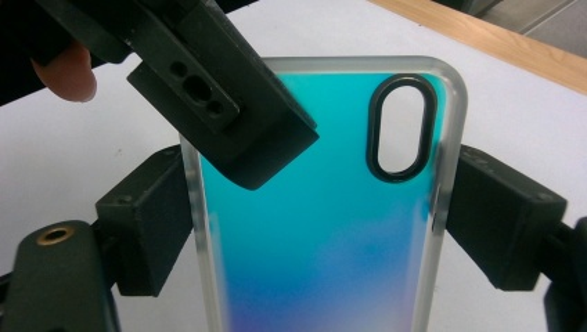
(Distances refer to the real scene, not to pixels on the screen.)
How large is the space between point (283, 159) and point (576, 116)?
1.049ft

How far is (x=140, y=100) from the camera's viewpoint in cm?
31.5

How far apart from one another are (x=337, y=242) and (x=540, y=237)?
0.150ft

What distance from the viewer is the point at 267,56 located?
35.3cm

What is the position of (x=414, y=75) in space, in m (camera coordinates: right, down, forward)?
(0.026, -0.020, 0.065)

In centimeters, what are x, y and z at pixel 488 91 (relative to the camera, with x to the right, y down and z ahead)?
(19.0, -7.2, 29.1)

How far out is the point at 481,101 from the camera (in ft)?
0.931

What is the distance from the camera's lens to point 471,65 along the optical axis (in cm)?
31.6

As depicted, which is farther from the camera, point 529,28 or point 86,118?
point 529,28

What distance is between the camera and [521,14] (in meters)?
1.637

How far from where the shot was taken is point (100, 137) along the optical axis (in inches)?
11.26

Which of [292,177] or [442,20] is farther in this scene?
[442,20]

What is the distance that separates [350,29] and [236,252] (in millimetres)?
357

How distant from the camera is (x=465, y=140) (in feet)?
0.844

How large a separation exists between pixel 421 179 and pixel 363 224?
0.063ft

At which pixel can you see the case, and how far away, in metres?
[326, 228], 0.082 metres

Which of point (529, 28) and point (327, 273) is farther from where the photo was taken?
point (529, 28)

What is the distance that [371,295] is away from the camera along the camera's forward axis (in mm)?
91
